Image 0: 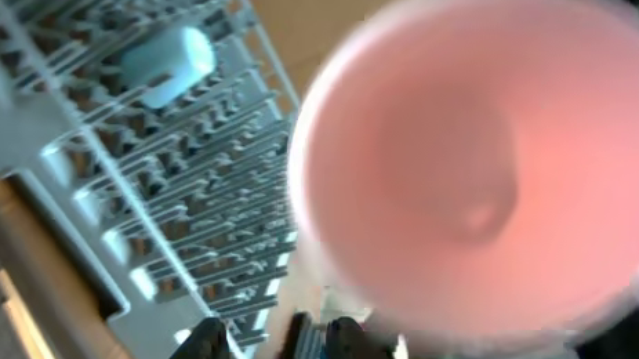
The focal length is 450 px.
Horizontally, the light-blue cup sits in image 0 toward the left.
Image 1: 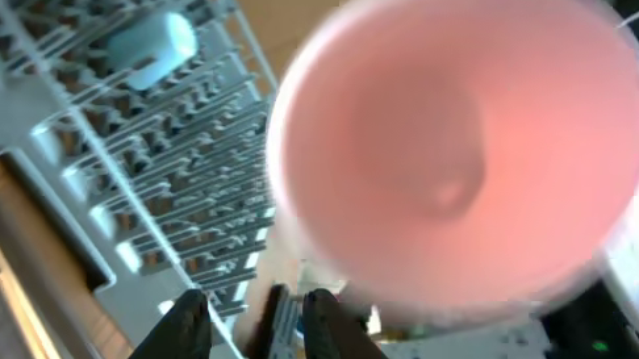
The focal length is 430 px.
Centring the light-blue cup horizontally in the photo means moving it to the right.
